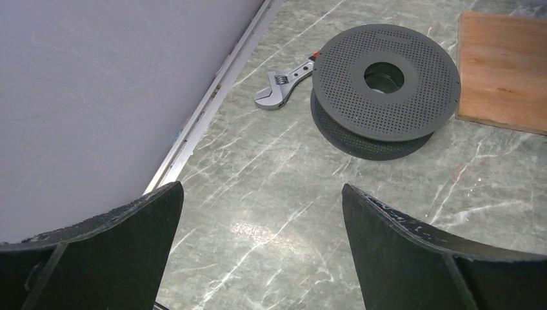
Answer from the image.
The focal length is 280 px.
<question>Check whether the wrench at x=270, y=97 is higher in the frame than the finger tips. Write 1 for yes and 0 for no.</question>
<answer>1.</answer>
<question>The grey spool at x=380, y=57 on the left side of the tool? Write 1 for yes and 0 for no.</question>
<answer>0</answer>
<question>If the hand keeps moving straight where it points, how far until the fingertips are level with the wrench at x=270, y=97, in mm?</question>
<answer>I'd say 277 millimetres.</answer>
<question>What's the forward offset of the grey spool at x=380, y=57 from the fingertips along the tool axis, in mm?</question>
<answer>Close to 283 millimetres.</answer>
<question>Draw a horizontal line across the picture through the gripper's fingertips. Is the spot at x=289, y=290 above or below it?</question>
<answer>In the picture, the spot at x=289, y=290 is below the gripper's fingertips.</answer>
